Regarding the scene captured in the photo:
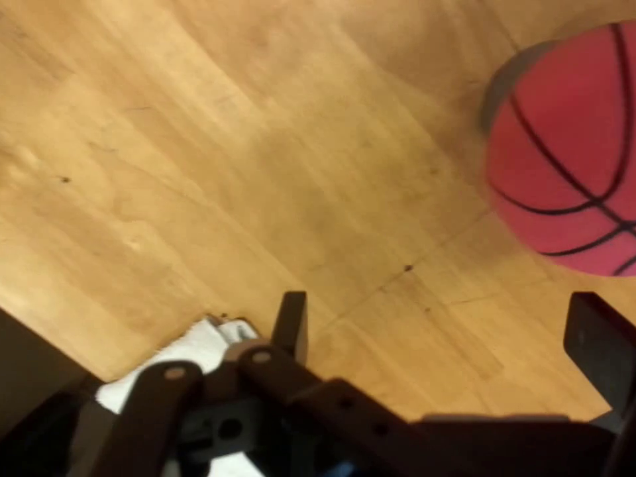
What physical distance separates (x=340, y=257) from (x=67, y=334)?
0.859ft

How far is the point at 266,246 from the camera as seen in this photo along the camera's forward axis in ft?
1.267

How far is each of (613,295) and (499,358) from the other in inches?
4.09

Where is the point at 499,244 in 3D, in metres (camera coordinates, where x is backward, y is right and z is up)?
(-0.361, 0.138, -0.004)

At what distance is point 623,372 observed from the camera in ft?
0.405

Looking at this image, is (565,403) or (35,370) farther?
(35,370)

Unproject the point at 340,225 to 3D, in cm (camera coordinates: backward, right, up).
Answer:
(-37.0, 1.8, 1.0)

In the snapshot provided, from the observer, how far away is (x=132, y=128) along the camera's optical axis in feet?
1.165

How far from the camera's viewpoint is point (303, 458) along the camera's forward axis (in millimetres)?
97

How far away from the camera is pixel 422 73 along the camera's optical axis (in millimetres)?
314

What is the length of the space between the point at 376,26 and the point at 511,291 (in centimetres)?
22.4

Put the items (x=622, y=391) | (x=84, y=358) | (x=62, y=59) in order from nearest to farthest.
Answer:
(x=622, y=391) < (x=62, y=59) < (x=84, y=358)

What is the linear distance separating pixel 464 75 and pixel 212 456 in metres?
0.278

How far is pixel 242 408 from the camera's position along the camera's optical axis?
4.44 inches

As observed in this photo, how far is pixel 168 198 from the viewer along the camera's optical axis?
377 millimetres

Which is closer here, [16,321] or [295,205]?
[295,205]

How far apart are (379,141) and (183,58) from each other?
0.142 metres

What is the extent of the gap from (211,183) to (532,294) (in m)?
0.264

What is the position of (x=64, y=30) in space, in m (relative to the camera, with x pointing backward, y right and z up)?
(-0.330, -0.165, 0.136)

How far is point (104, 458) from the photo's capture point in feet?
0.281

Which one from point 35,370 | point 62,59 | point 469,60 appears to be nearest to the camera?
point 469,60

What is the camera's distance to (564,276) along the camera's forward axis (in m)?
0.368

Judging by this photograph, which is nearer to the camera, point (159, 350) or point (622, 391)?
point (622, 391)
